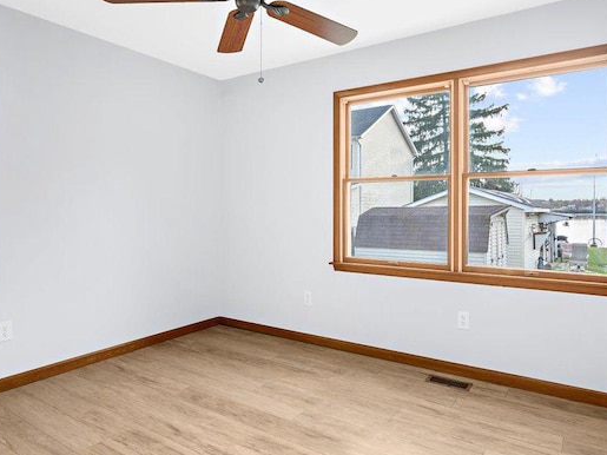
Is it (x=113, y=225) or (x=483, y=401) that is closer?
(x=483, y=401)

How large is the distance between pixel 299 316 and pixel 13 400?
7.16ft

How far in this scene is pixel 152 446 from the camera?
89.5 inches

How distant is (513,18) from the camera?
112 inches

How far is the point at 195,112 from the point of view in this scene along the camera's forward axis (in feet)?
13.9

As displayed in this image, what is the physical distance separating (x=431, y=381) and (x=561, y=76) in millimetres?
2279

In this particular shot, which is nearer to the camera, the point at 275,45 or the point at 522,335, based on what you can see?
the point at 522,335

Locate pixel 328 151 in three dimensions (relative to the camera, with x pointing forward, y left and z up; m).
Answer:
(3.78, -0.23, 0.68)

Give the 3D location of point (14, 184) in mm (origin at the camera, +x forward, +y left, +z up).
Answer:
(2980, 1962, 295)

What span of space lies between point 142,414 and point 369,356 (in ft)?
5.84

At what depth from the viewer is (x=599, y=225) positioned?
8.67ft

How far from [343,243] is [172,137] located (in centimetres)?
188

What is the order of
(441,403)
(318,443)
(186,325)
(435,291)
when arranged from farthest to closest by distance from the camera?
(186,325)
(435,291)
(441,403)
(318,443)

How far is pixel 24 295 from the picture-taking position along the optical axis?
10.0ft

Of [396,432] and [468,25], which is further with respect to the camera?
[468,25]

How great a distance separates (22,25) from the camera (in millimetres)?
2981

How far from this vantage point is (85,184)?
3394mm

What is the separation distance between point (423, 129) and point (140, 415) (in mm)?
2801

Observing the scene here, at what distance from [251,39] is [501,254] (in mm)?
2511

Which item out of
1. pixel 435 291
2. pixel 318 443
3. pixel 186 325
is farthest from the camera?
pixel 186 325

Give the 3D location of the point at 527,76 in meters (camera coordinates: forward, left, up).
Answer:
(2.87, -1.56, 1.05)

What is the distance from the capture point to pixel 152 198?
3894 mm

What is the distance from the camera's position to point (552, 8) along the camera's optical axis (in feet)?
8.80
